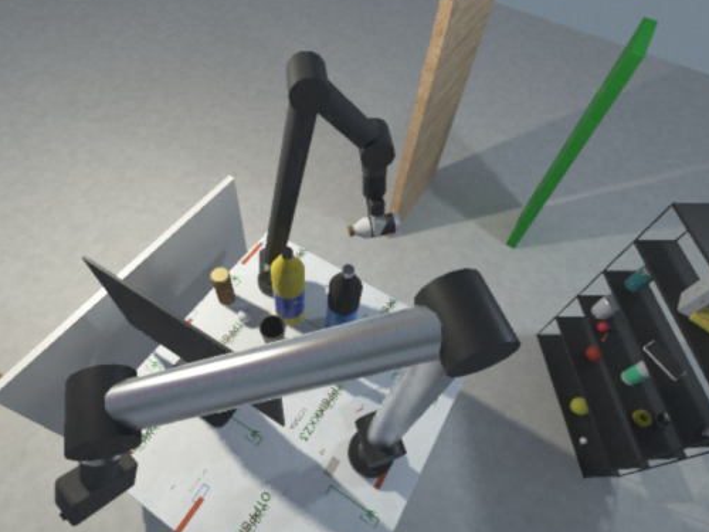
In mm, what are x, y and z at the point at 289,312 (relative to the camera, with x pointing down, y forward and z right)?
(134, 1216, -183)

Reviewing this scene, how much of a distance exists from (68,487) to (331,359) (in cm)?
44.4

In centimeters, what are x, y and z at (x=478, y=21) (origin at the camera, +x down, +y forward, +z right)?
(-111.7, 203.6, 56.8)

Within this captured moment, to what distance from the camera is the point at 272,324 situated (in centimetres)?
121.8

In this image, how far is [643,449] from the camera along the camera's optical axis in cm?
166.7

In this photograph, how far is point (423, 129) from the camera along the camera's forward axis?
2088 mm

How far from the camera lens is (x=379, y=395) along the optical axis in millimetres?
1161

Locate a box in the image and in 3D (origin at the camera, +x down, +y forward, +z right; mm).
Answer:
(367, 402), at (364, 1147, 35)

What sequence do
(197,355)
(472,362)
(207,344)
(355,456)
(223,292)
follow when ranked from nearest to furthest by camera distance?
(472,362)
(207,344)
(197,355)
(355,456)
(223,292)

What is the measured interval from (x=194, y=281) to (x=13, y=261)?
1599 millimetres

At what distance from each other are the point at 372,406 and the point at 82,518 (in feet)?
2.266

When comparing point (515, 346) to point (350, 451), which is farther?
point (350, 451)

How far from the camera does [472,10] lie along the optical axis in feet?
6.083

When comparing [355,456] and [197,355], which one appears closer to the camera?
[197,355]

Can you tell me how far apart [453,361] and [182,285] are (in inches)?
45.39

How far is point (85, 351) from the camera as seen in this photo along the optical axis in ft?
3.731

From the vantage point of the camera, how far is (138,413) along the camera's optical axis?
0.523 meters

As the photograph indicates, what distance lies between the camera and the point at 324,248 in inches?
102.02

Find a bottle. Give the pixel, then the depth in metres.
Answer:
(343,297), 1.071 metres
